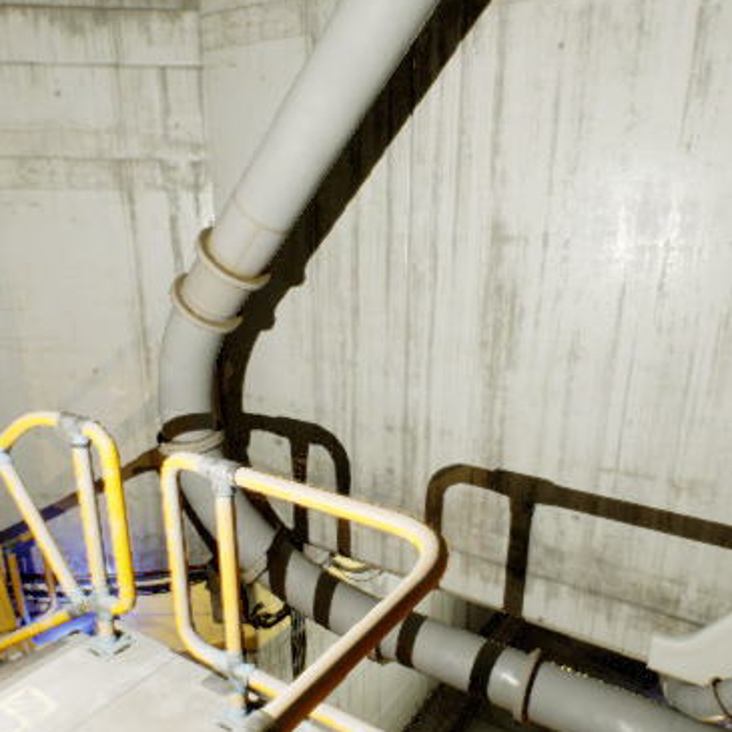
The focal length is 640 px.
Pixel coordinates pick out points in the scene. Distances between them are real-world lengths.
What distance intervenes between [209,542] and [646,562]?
16.2ft

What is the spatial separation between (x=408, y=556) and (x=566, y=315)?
2834mm

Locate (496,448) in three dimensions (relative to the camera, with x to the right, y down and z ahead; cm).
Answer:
(113, 73, 546)

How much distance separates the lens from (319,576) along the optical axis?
248 inches

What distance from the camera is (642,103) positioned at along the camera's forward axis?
440cm

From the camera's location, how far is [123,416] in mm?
7209

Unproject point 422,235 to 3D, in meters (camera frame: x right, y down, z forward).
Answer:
(0.48, -1.07, 5.49)

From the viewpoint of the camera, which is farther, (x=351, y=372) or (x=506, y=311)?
(x=351, y=372)

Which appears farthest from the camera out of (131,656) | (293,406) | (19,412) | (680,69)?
(19,412)

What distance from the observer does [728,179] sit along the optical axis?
13.8 feet

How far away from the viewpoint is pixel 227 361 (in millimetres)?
7067

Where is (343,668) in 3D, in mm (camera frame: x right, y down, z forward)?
(-52, 725, 1470)

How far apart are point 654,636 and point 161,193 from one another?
6096mm

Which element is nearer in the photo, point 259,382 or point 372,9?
point 372,9

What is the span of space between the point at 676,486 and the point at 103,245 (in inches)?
230

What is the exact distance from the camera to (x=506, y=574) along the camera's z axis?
5627 mm

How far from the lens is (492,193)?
509cm

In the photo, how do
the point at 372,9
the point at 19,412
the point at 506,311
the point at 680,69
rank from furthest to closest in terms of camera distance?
the point at 19,412 > the point at 506,311 > the point at 680,69 > the point at 372,9

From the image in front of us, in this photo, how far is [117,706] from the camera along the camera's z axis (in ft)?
10.0

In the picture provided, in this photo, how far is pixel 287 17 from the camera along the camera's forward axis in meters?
5.82

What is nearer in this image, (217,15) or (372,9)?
(372,9)

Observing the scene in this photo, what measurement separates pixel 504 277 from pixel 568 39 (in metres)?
1.66

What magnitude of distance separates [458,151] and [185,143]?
2.91 metres
